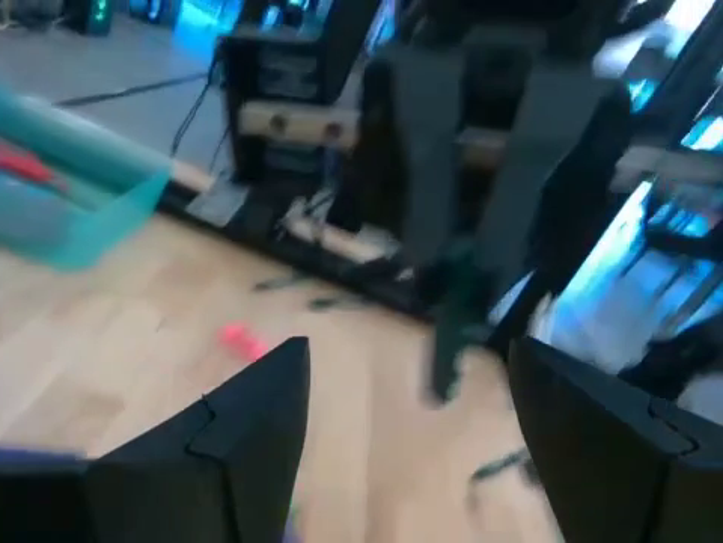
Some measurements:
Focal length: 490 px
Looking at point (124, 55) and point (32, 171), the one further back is point (124, 55).
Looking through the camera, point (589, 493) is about 8 cm away.
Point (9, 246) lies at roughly 42 cm from the camera.
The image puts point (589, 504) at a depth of 8 cm.
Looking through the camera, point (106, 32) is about 477 cm away.
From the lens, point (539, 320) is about 61 cm away.
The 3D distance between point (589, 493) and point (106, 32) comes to 584 cm.
